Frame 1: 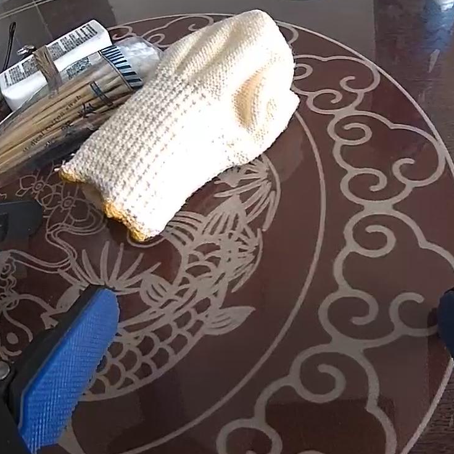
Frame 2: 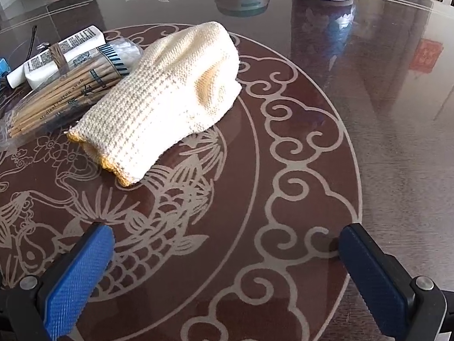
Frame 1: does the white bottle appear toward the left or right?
left
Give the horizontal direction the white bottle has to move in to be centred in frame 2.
right
